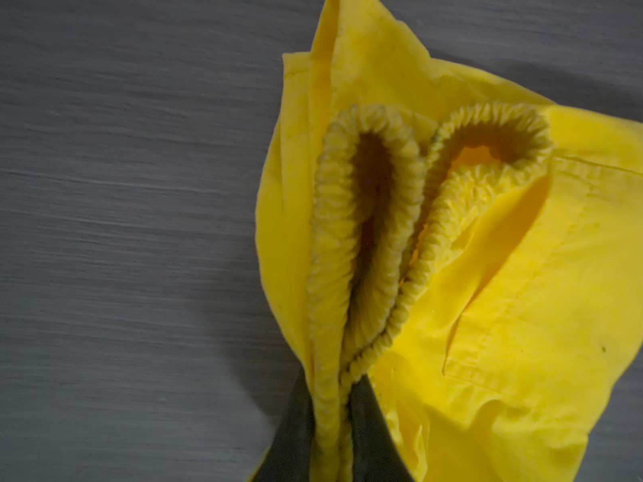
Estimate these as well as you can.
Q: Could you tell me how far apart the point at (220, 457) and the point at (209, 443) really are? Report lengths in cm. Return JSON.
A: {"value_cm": 1.3}
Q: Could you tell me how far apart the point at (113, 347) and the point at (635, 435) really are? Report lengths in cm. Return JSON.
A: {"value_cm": 38.9}
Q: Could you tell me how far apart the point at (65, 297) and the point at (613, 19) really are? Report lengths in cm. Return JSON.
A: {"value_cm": 39.8}
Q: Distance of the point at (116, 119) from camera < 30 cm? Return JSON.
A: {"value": true}
